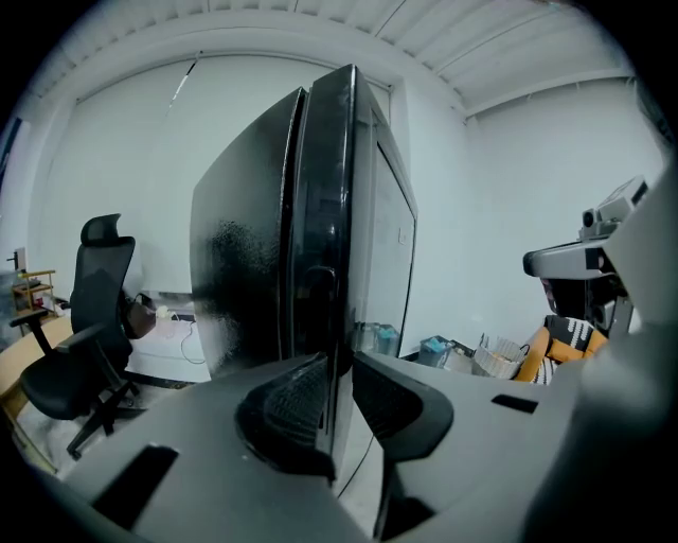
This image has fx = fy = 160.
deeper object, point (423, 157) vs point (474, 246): point (474, 246)
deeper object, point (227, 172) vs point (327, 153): point (227, 172)
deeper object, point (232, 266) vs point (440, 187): point (440, 187)
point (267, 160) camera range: 0.10m
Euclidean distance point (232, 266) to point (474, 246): 2.00m
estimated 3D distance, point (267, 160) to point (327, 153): 0.05m
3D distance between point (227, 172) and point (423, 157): 1.40m
